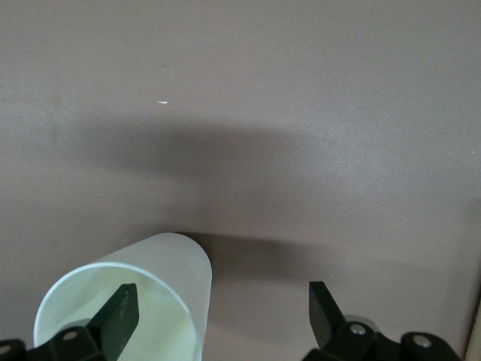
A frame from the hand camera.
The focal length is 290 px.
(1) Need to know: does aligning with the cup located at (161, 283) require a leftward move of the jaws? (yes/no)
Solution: yes
